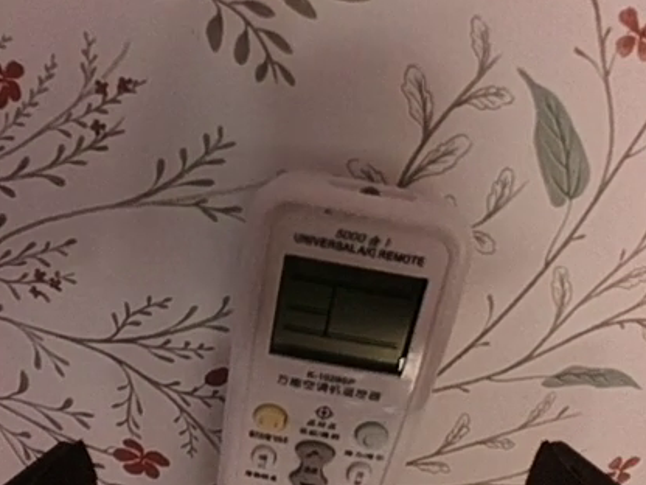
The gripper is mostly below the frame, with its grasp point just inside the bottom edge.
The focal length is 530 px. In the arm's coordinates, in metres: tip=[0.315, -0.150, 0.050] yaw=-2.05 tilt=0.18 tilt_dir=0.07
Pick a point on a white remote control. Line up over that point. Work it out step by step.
White remote control: at (353, 263)
Spot straight below the gripper: (322, 398)
Error right in the picture: about 0.007 m
Error up in the picture: about 0.035 m
Picture right, in the arm's axes = (cos(yaw), sin(yaw)) = (cos(-2.05), sin(-2.05)) = (-0.461, -0.887)
Picture up, in the arm's axes = (-sin(yaw), cos(yaw)) = (0.887, -0.461)
Move = error right * picture right + error up * picture up = 0.007 * (-0.461, -0.887) + 0.035 * (0.887, -0.461) = (0.028, -0.022) m
Goal = tip + move = (0.315, -0.150) + (0.028, -0.022) = (0.343, -0.172) m
Distance to move = sqrt(0.028^2 + (-0.022)^2) = 0.036 m
Lined up to begin with (within 0.02 m)? 0.036 >= 0.02, so no
